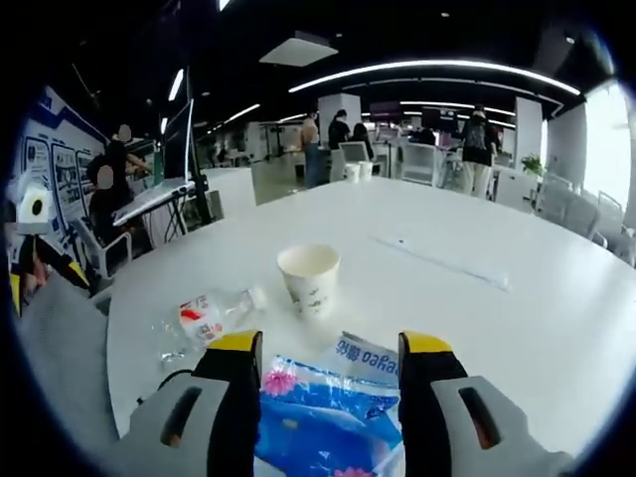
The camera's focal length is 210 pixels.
Must the white power strip go left or right to be in the horizontal centre of the picture?
[1] right [2] left
2
Measured against the white power strip, does the tissue pack sit left or right in the frame?
[1] left [2] right
1
Which is it for the white power strip to reach the bottle: farther from the camera, or closer to it?
[1] farther [2] closer
2
To get to the tissue pack, what vertical direction in the photo does the white power strip need to move in?
[1] down [2] up
1
Pretend the robot grabs the cup and brings it to the bottle. Does the gripper carry it left or right in the frame?
[1] right [2] left
2
